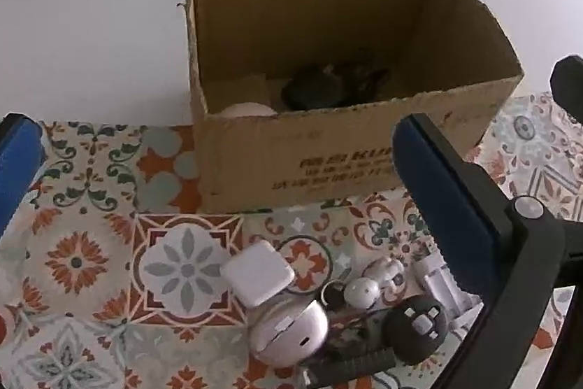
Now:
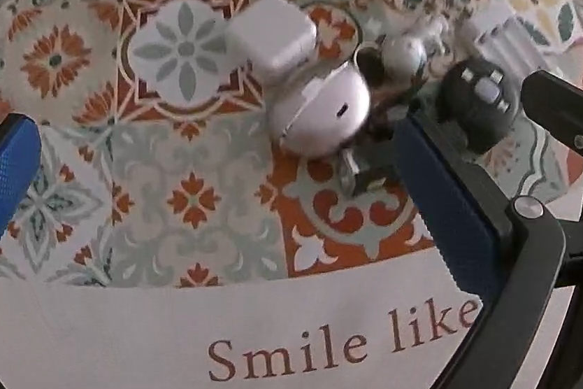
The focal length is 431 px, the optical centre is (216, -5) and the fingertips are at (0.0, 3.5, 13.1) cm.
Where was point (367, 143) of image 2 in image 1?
[320, 364]
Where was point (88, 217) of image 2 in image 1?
[105, 387]
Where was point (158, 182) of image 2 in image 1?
[160, 370]
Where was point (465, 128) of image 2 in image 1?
[398, 353]
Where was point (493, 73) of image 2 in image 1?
[431, 309]
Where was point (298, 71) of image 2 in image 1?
[275, 305]
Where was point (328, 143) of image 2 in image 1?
[290, 361]
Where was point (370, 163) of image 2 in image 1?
[318, 379]
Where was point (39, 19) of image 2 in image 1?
[60, 219]
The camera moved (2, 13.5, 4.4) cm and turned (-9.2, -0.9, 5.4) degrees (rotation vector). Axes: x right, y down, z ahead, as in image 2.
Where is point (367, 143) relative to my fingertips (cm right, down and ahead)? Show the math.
Same point in image 1: (320, 364)
Lens distortion: too large to triangulate
Estimated depth ≈ 20.6 cm
Right of the camera ≈ 7.9 cm
Down from the camera ≈ 7.7 cm
Offset = (right, down, depth) - fingertips = (7.9, 7.7, 20.6) - (0.0, 3.5, 13.1) = (7.9, 4.2, 7.5) cm
Between the fingers? no
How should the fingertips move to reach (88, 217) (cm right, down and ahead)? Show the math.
Same point in image 1: (105, 387)
Lens distortion: too large to triangulate
Estimated depth ≈ 21.5 cm
Right of the camera ≈ -7.3 cm
Down from the camera ≈ 12.6 cm
Offset = (right, down, depth) - fingertips = (-7.3, 12.6, 21.5) - (0.0, 3.5, 13.1) = (-7.3, 9.1, 8.4) cm
Between the fingers? no
